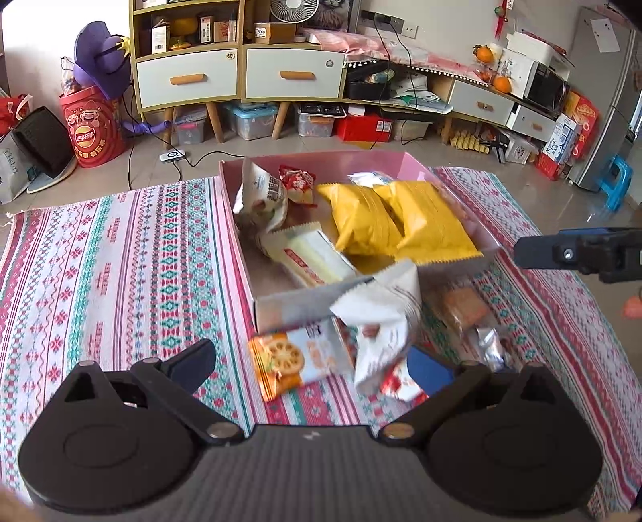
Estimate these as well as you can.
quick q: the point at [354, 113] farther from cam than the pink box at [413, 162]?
yes

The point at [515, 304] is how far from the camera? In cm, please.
About 27.4 cm.

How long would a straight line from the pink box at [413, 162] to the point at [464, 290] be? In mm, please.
Close to 204 mm.

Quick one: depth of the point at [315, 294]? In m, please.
I'd say 0.209 m.

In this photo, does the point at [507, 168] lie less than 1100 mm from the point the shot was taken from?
no

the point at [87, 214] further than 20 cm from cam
yes

